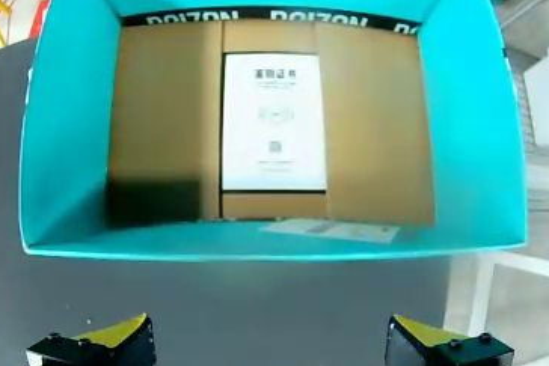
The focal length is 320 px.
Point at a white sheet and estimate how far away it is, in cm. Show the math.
Pixel: (275, 124)
Endpoints: (222, 122), (323, 122)
Apparent size = 323 - 222 = 101 px
Physical size ≈ 11.4 cm
Distance = focal length * physical size / apparent size = 320 * 11.4 / 101 = 36.1 cm
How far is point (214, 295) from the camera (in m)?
0.35
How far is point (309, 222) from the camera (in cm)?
34.2
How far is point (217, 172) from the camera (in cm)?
34.6
